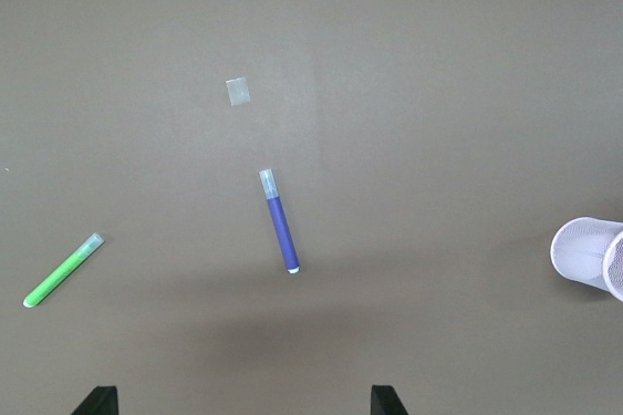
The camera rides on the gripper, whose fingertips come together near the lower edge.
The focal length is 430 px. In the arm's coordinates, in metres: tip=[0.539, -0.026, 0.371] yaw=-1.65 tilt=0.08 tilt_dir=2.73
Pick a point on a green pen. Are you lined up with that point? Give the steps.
Green pen: at (95, 240)
Where the gripper would land: (271, 235)
Gap right in the image ≈ -0.221 m
Gap up in the image ≈ -0.001 m
Image right, in the arm's axes = (cos(yaw), sin(yaw)) = (cos(-1.65), sin(-1.65)) = (-0.079, -0.997)
Image up, in the arm's axes = (-sin(yaw), cos(yaw)) = (0.997, -0.079)
Move = gap right × image right + gap up × image up = -0.221 × (-0.079, -0.997) + (-0.001) × (0.997, -0.079) = (0.016, 0.220) m
New position = tip + move = (0.539, -0.026) + (0.016, 0.220) = (0.555, 0.194) m
Length of the move = √(0.016² + 0.220²) = 0.221 m
Lined up (within 0.02 m)? 0.221 ≥ 0.02, so no
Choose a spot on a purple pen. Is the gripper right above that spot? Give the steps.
Purple pen: at (267, 176)
Where the gripper would land: (271, 235)
Gap right in the image ≈ -0.004 m
Gap up in the image ≈ 0.073 m
Image right, in the arm's axes = (cos(yaw), sin(yaw)) = (cos(-1.65), sin(-1.65)) = (-0.079, -0.997)
Image up, in the arm's axes = (-sin(yaw), cos(yaw)) = (0.997, -0.079)
Move = gap right × image right + gap up × image up = -0.004 × (-0.079, -0.997) + 0.073 × (0.997, -0.079) = (0.073, -0.002) m
New position = tip + move = (0.539, -0.026) + (0.073, -0.002) = (0.612, -0.028) m
Length of the move = √(0.073² + (-0.002)²) = 0.073 m
Lined up (within 0.02 m)? 0.073 ≥ 0.02, so no
